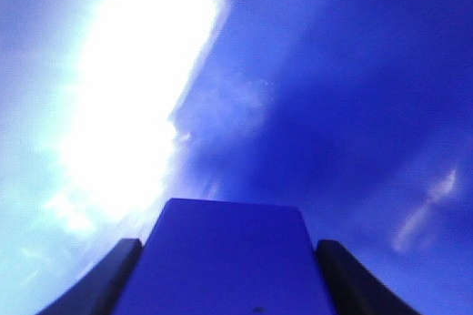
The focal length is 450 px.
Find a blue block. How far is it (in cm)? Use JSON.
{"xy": [224, 309], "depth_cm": 8.2}
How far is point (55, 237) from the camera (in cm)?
20.8
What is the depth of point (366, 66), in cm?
18.8
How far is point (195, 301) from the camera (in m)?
0.086
